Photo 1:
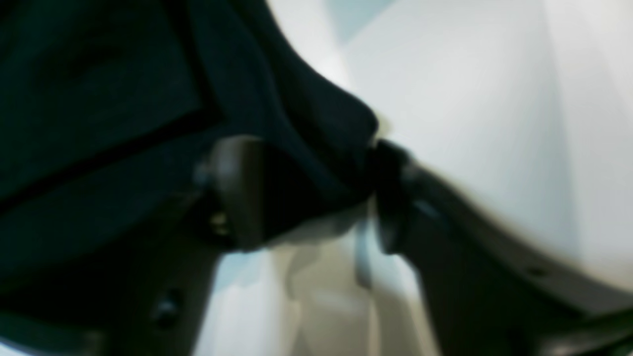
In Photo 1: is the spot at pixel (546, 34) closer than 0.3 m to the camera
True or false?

True

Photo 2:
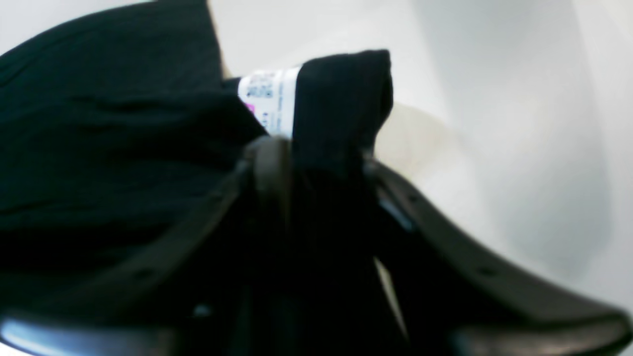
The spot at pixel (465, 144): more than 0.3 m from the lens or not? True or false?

False

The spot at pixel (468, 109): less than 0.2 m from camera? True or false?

True

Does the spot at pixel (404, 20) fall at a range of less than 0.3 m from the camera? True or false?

True

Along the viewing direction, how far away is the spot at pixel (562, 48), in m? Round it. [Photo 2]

Approx. 0.17 m

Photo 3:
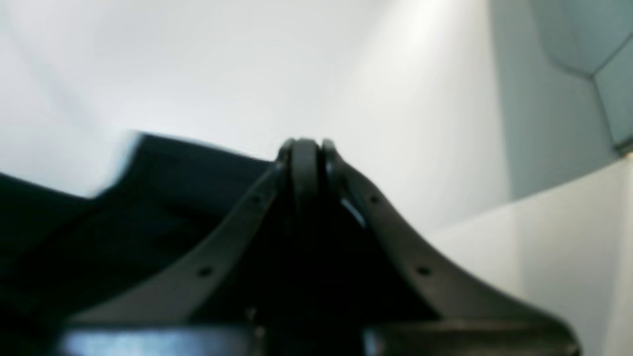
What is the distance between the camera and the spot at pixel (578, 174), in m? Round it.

Approx. 0.27 m

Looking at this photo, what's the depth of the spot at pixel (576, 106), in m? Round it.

Approx. 0.31 m

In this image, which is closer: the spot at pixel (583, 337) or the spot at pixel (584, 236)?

The spot at pixel (583, 337)

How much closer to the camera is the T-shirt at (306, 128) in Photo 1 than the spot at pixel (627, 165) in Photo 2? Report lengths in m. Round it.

0.02 m

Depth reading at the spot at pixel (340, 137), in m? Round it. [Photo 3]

Approx. 0.25 m

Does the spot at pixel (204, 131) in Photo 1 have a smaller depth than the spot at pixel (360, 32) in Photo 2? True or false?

True

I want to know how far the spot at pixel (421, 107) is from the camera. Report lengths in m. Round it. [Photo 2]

Approx. 0.15 m

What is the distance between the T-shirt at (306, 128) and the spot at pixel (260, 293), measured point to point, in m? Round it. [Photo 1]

Approx. 0.07 m

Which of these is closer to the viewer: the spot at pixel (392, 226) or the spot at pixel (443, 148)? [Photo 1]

The spot at pixel (392, 226)

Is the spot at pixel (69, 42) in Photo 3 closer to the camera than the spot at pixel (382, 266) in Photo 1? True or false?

False

